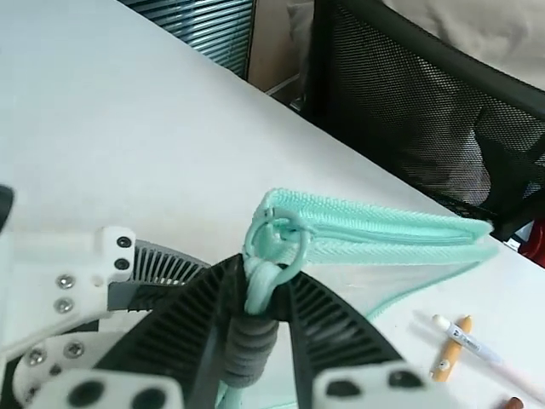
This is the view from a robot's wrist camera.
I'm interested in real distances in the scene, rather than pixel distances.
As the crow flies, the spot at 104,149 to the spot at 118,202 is 7 centimeters.
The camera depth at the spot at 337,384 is 8 centimeters.
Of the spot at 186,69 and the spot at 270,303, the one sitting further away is the spot at 186,69.
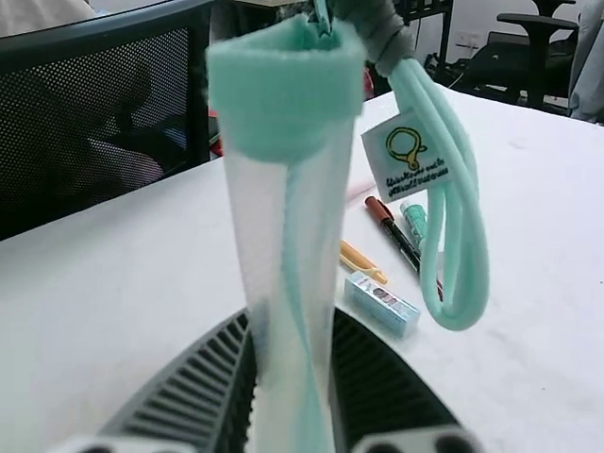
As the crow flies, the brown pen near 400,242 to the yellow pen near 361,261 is 4 centimeters.
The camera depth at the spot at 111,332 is 30 centimeters.
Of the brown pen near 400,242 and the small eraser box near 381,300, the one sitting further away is the brown pen.
